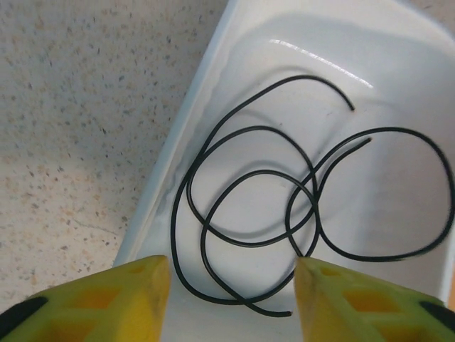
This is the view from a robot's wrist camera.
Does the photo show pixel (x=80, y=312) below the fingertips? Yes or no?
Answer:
yes
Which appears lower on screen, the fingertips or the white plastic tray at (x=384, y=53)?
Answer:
the fingertips
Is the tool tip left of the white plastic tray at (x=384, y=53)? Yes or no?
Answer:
yes
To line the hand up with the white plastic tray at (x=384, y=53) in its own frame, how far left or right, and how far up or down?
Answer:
4 in right, 2 in up
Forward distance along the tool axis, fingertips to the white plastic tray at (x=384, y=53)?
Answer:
~6 in
